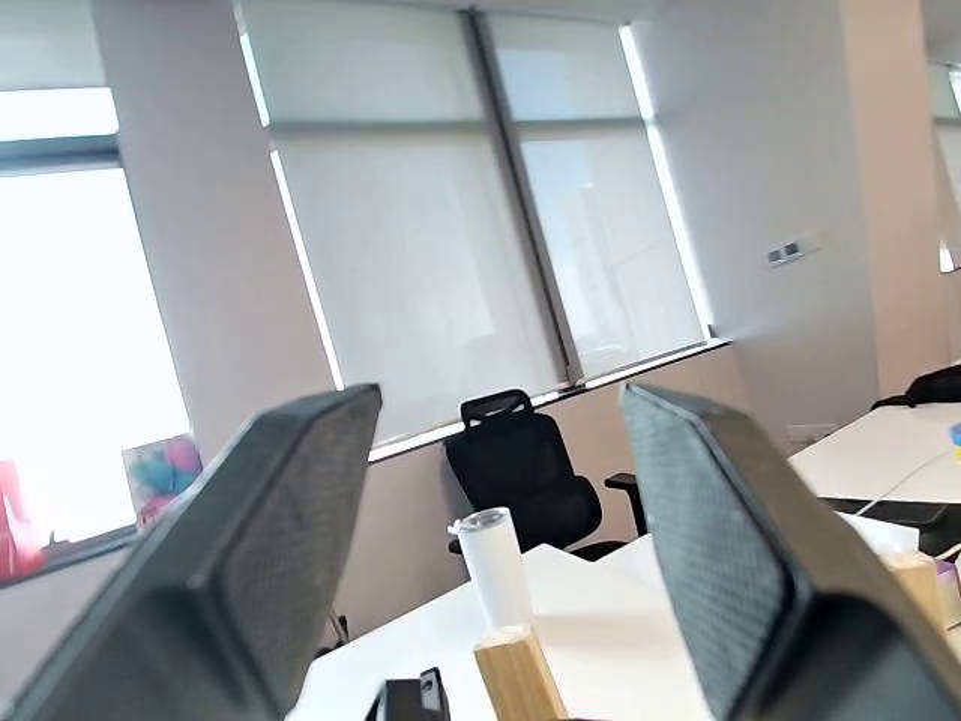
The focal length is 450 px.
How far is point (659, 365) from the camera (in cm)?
224.9
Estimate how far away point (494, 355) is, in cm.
204.7
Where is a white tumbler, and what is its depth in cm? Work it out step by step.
Location: (485, 533)
Opposite edges: (470, 576), (522, 562)
Size in pixels = sqrt((522 - 470)^2 + (576 - 562)^2) = 54 px
Actual size ≈ 8.0 cm
Depth = focal length * actual size / size in pixels = 450 * 8.0 / 54 = 66.7 cm
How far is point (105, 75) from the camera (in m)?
1.388
